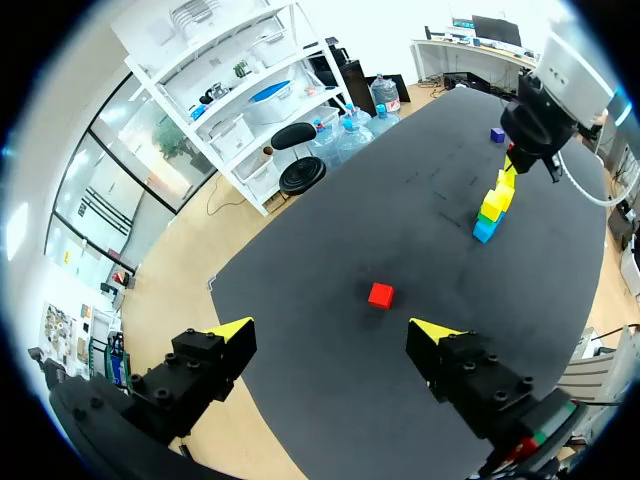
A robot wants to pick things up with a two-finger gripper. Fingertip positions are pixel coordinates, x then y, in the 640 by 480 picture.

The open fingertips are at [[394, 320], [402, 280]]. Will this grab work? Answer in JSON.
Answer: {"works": false, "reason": "slips"}

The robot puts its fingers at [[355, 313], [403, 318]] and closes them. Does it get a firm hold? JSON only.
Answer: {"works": false, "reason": "slips"}

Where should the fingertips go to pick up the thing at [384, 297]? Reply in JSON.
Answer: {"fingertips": [[367, 294], [398, 302]]}

